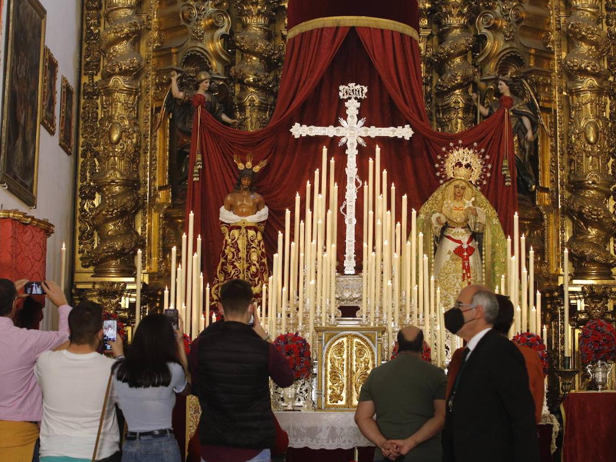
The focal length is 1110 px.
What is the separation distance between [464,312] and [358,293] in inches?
185

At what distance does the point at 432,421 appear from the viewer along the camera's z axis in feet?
21.1

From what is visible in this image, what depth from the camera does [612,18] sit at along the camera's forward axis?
1459 centimetres

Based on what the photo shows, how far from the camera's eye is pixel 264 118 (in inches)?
573

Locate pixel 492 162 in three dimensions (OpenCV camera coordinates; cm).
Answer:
(218, -81, 1320)

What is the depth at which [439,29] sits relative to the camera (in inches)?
589

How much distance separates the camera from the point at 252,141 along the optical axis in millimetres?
13226

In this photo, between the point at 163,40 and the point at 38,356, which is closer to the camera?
the point at 38,356

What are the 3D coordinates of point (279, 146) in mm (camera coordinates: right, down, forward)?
(-343, -1017, 13465)

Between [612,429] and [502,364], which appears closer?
[502,364]

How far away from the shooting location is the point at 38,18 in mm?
12474

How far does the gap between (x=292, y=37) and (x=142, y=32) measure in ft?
7.51

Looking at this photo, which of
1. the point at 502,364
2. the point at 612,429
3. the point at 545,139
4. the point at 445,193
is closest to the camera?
the point at 502,364

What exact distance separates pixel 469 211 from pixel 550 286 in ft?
9.13

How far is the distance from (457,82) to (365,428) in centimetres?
857

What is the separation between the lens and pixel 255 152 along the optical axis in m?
13.3

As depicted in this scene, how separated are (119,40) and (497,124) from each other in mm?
4882

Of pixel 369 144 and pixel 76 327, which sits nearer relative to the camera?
pixel 76 327

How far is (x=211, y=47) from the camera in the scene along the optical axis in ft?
48.1

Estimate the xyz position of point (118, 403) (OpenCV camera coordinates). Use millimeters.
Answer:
(-1001, 914, 5855)

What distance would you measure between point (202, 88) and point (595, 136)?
4991 mm

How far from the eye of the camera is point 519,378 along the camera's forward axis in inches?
217

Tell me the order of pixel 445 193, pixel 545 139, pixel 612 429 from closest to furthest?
1. pixel 612 429
2. pixel 445 193
3. pixel 545 139
